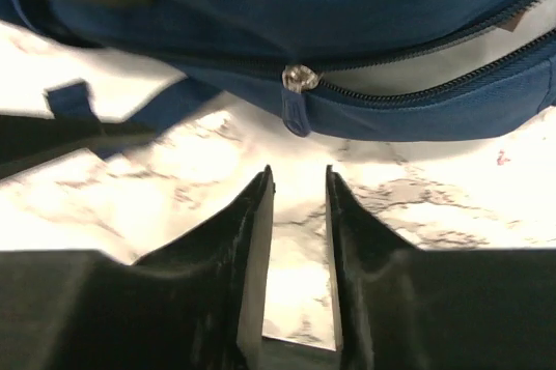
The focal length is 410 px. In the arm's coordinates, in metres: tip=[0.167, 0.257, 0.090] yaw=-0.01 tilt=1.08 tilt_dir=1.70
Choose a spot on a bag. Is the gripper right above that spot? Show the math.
Bag: at (371, 9)
Where the gripper would land: (341, 192)
Offset right in the picture ≈ 0.034 m
Offset up in the picture ≈ 0.045 m
Picture right, in the arm's axes = (cos(yaw), sin(yaw)) = (cos(-0.01), sin(-0.01)) = (1.000, -0.010)
Picture up, in the arm's axes = (-sin(yaw), cos(yaw)) = (0.010, 1.000)
Move = offset right · picture right + offset up · picture up = 0.034 · (1.000, -0.010) + 0.045 · (0.010, 1.000) = (0.034, 0.045) m
New position = tip + move = (0.167, 0.257) + (0.034, 0.045) = (0.201, 0.302) m
Length of the move = √(0.034² + 0.045²) = 0.056 m
Lined up (within 0.02 m)? 0.056 ≥ 0.02, so no
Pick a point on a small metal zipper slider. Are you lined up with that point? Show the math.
Small metal zipper slider: at (300, 79)
Where the gripper would land: (341, 192)
Offset right in the picture ≈ 0.004 m
Offset up in the picture ≈ 0.037 m
Picture right, in the arm's axes = (cos(yaw), sin(yaw)) = (cos(-0.01), sin(-0.01)) = (1.000, -0.010)
Picture up, in the arm's axes = (-sin(yaw), cos(yaw)) = (0.010, 1.000)
Move = offset right · picture right + offset up · picture up = 0.004 · (1.000, -0.010) + 0.037 · (0.010, 1.000) = (0.004, 0.037) m
New position = tip + move = (0.167, 0.257) + (0.004, 0.037) = (0.171, 0.294) m
Length of the move = √(0.004² + 0.037²) = 0.037 m
Lined up (within 0.02 m)? 0.037 ≥ 0.02, so no
